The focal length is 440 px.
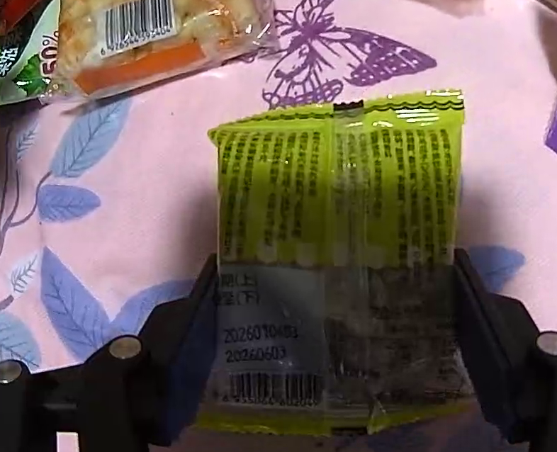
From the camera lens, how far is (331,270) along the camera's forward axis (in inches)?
4.32

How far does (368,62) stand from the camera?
14.3cm

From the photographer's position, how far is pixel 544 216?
118 millimetres

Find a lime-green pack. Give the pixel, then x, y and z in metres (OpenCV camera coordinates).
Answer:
(339, 198), at (0.016, -0.007, 0.114)

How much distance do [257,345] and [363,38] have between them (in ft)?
0.36

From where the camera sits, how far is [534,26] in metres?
0.13

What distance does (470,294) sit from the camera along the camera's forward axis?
9.3 centimetres

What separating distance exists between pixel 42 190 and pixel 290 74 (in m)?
0.11

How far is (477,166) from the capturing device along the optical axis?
0.13 m

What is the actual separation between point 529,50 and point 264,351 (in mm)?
134

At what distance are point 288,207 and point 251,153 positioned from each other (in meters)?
0.02

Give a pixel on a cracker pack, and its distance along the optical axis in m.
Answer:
(161,21), 0.130 m

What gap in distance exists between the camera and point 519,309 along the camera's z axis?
8.4 cm

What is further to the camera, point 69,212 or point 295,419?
point 69,212

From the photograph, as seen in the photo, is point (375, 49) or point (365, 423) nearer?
point (365, 423)

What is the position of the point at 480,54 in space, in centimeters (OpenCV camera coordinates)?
(7.1, -5.9, 13.4)

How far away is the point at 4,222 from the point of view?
6.61 inches

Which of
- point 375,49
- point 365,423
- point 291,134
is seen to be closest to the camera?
point 365,423

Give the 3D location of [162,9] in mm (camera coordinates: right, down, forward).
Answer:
(-41, -70, 130)
